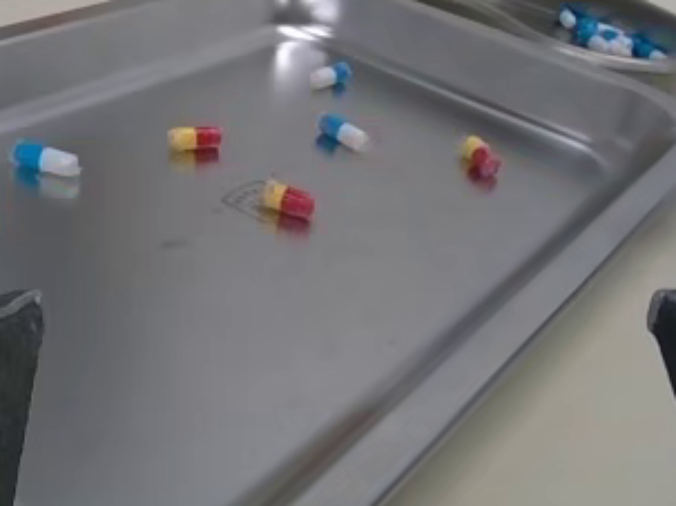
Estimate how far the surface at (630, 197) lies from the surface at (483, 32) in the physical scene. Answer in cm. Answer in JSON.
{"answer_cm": 13}
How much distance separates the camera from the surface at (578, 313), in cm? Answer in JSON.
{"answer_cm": 25}
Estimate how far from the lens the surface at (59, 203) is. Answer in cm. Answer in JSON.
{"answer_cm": 25}
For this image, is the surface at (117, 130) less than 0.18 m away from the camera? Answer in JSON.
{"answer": false}
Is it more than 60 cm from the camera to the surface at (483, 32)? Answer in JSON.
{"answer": false}
